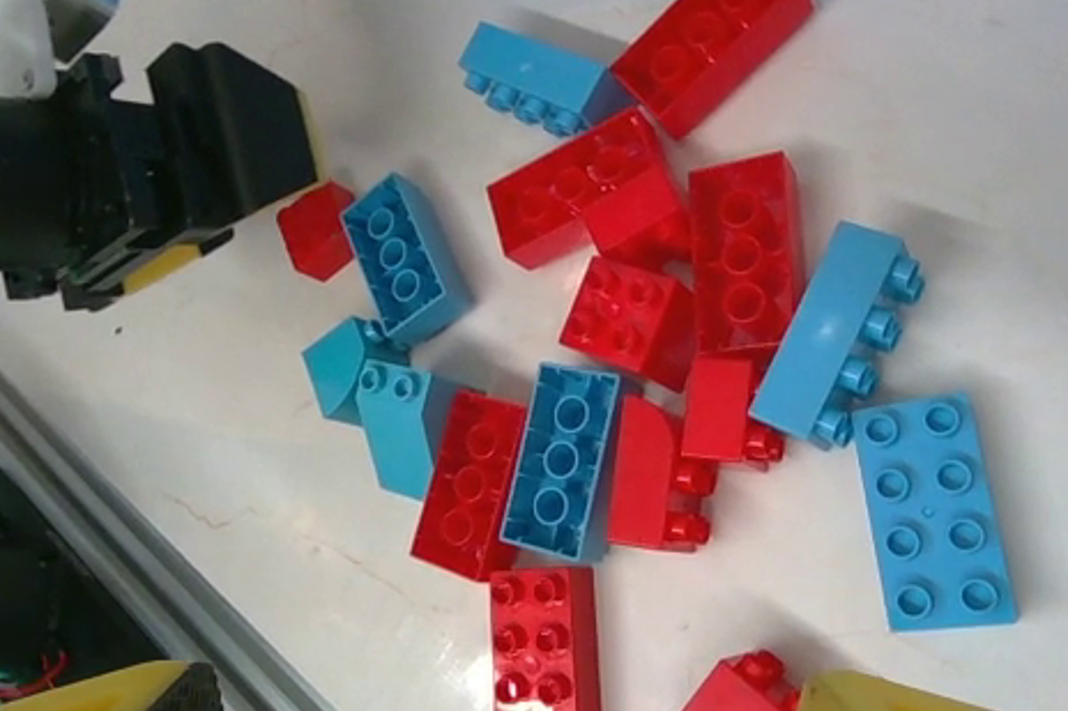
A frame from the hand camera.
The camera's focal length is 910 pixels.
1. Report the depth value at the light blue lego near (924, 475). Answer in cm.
25.2
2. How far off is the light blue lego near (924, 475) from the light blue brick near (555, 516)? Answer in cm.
11.7
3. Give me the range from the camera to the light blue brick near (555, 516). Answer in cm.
31.2
